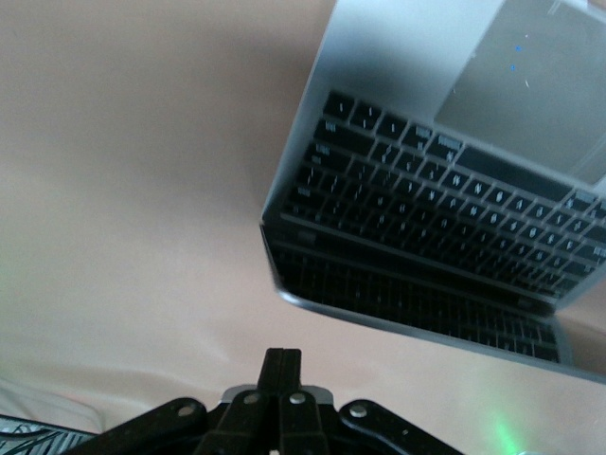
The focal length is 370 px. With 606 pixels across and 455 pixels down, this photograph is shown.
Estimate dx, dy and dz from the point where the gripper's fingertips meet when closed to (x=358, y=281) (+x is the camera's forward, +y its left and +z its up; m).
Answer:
(0.139, -0.054, 0.022)

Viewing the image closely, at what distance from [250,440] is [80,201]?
28.0 cm

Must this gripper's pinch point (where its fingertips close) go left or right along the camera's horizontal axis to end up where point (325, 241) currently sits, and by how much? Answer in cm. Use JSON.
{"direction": "right", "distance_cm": 2.7}

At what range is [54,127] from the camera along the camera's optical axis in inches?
10.23

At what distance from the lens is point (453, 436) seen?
0.539 m

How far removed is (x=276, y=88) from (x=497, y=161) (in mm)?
161

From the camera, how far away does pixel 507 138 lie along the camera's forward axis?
0.808 feet

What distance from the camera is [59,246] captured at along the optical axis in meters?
0.332

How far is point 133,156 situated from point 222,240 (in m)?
0.097

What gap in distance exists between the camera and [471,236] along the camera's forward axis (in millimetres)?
300

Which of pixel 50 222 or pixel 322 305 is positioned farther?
pixel 50 222

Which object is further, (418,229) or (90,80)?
(418,229)

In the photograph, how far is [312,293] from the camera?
276 millimetres

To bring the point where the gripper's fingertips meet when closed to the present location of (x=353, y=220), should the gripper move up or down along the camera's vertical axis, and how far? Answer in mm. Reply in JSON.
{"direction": "up", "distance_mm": 71}

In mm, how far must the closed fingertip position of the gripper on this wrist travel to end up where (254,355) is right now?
283

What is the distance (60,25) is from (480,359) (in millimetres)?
484

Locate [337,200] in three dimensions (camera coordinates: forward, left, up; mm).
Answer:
(285, -24, 24)

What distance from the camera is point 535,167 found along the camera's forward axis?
0.848 ft

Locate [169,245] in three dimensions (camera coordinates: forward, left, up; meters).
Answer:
(0.326, 0.122, -0.012)

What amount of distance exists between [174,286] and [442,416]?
40.2 centimetres

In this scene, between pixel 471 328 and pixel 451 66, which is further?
pixel 471 328

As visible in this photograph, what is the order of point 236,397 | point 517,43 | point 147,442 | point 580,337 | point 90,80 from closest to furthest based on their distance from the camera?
1. point 147,442
2. point 236,397
3. point 517,43
4. point 90,80
5. point 580,337

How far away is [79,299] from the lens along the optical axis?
1.237 ft

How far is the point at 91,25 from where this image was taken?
0.218 m

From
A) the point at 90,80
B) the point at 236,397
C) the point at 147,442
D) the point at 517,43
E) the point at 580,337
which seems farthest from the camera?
the point at 580,337

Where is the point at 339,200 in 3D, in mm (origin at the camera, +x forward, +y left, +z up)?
(285, -26, 24)

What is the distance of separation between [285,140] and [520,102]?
6.08 inches
